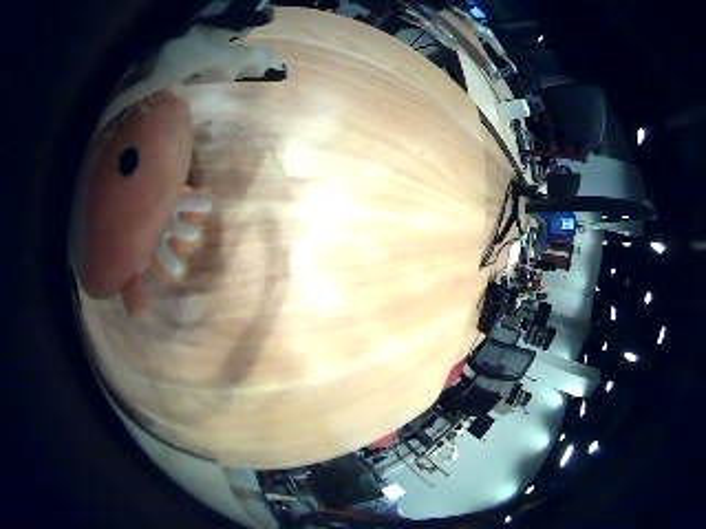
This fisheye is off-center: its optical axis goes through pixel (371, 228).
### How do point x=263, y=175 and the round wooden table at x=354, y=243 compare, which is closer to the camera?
point x=263, y=175

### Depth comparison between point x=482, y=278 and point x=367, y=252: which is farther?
point x=482, y=278

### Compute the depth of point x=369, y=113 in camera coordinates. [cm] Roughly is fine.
13 cm

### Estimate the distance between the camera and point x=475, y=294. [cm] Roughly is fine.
39 cm

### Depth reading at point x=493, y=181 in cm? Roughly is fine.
39 cm

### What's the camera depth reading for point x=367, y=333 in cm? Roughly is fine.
16 cm

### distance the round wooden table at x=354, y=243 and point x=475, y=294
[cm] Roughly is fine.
43 cm

